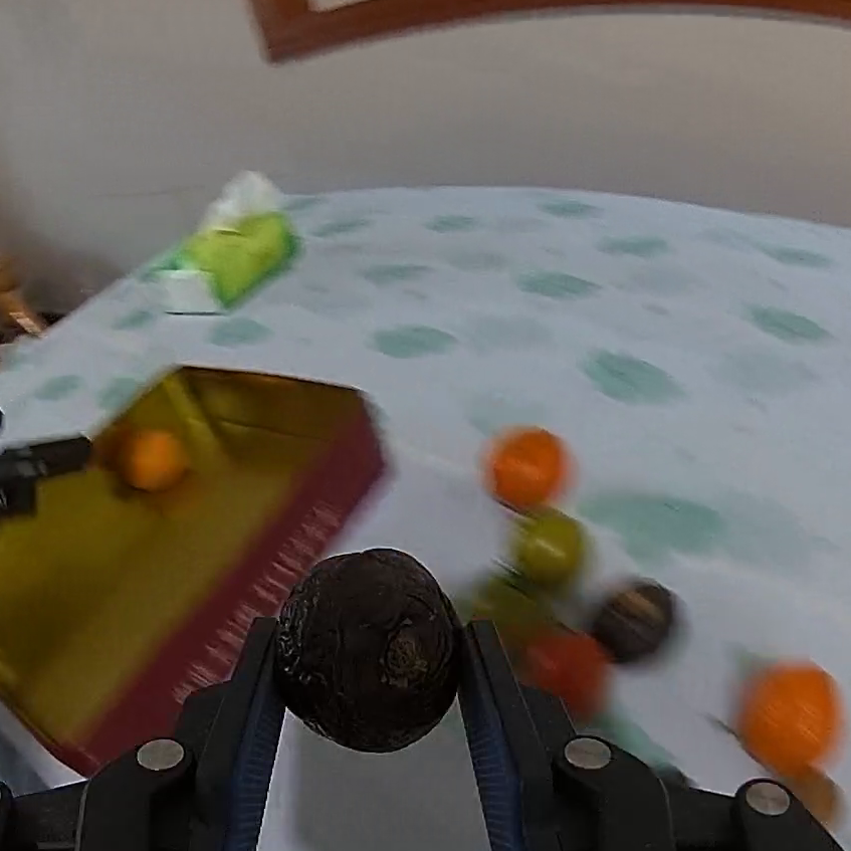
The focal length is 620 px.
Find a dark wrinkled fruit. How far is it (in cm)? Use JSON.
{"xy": [367, 668], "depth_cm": 10.4}
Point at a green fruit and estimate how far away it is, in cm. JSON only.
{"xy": [552, 547], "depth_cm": 24.2}
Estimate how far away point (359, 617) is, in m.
0.11
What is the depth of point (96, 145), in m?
1.43
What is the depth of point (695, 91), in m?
0.59
